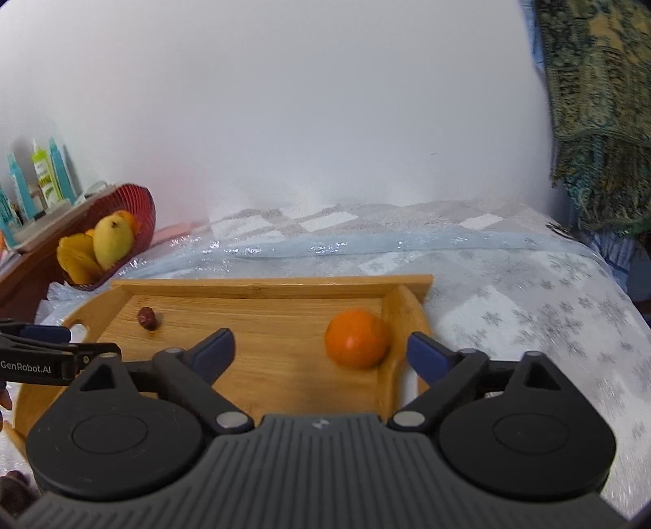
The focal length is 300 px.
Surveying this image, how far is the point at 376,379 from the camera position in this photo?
18.6cm

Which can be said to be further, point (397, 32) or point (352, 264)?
point (397, 32)

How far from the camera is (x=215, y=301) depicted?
291 millimetres

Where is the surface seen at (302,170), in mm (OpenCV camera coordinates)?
(-37, -166, 544)

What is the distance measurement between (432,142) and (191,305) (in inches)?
17.60

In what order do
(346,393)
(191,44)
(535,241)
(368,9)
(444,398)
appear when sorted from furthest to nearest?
(191,44), (368,9), (535,241), (346,393), (444,398)

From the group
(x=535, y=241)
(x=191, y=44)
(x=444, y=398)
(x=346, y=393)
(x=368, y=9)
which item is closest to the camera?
(x=444, y=398)

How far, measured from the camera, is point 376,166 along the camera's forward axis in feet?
1.689

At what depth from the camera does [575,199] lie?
30.6cm

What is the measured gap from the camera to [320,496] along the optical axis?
0.037 m

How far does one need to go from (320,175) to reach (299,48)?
23.7cm

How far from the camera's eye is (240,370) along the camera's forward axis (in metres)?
0.212

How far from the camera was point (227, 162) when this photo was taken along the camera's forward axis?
22.01 inches

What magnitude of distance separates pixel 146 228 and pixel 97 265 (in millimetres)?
102

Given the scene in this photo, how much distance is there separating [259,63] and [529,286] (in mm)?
525

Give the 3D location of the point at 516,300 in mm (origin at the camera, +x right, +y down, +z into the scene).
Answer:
(178, 37, 236)

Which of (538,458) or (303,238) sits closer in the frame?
(538,458)

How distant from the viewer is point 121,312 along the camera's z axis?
0.300 meters

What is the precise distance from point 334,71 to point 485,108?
263 mm

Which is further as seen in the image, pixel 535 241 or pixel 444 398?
pixel 535 241

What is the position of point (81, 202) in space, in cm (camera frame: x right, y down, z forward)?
(-52.0, -12.4, 49.5)

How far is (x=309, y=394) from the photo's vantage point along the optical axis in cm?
18.6

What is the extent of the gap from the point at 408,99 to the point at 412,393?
1.480 feet
